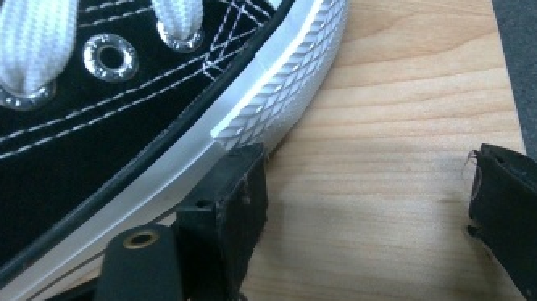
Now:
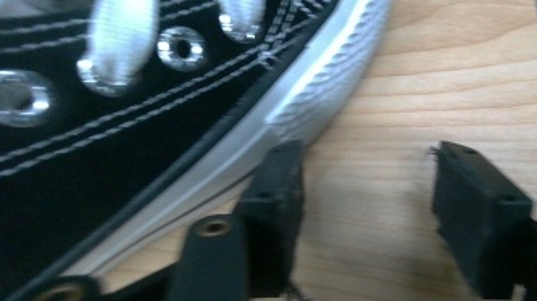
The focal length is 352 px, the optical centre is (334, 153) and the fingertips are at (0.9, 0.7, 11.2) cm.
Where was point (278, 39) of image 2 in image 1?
[221, 48]
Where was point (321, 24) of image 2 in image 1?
[272, 33]
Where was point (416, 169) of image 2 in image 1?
[378, 183]
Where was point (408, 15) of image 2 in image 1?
[368, 26]
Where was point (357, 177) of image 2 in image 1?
[316, 193]
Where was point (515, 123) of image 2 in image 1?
[477, 131]
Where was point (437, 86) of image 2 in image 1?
[399, 96]
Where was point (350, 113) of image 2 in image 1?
[308, 126]
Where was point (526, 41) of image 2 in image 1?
[485, 50]
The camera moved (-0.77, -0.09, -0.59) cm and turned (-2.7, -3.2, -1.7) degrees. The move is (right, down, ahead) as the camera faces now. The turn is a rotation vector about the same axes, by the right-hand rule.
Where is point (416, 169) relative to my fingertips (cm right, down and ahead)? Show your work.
Same point in image 1: (378, 183)
Lens distortion: small
Corrected for the turn = (378, 183) rotated by (2.7, 3.2, 1.7) degrees = (397, 168)
Disparity in x = 397 − 416 = -19 px
Pixels from centre = 397 − 334 = 63 px
Depth = (focal length × move right − pixels from centre × move ahead) ÷ disparity = (352 × (-0.77) − 63 × (-0.59)) ÷ (-19) = (-271.04 − (-37.17)) ÷ (-19) = -233.87 ÷ (-19) = 12.3 cm
Right of the camera = (x − centre x) × depth ÷ focal length = (416 − 334) × 12.3 ÷ 352 = 2.9 cm
Down from the camera = (y − centre y) × depth ÷ focal length = (169 − 153) × 12.3 ÷ 352 = 0.6 cm
From the fingertips = (right, down, depth) − fingertips = (2.9, 0.6, 12.3) − (0.9, 0.7, 11.2) = (2.0, -0.1, 1.1) cm
If I closed now, would that point be between the fingertips? maybe
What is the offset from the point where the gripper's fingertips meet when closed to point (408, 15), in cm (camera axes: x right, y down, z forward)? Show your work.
Same point in image 1: (368, 26)
Lens distortion: small
Corrected for the turn = (368, 26) rotated by (2.7, 3.2, 1.7) degrees = (393, 7)
Disparity in x = 393 − 408 = -15 px
Pixels from centre = 393 − 334 = 59 px
Depth = (focal length × move right − pixels from centre × move ahead) ÷ disparity = (352 × (-0.77) − 59 × (-0.59)) ÷ (-15) = (-271.04 − (-34.81)) ÷ (-15) = -236.23 ÷ (-15) = 15.7 cm
Right of the camera = (x − centre x) × depth ÷ focal length = (408 − 334) × 15.7 ÷ 352 = 3.3 cm
Down from the camera = (y − centre y) × depth ÷ focal length = (15 − 153) × 15.7 ÷ 352 = -6.2 cm
From the fingertips = (right, down, depth) − fingertips = (3.3, -6.2, 15.7) − (0.9, 0.7, 11.2) = (2.4, -6.9, 4.5) cm
If I closed now, would that point be between the fingertips? no
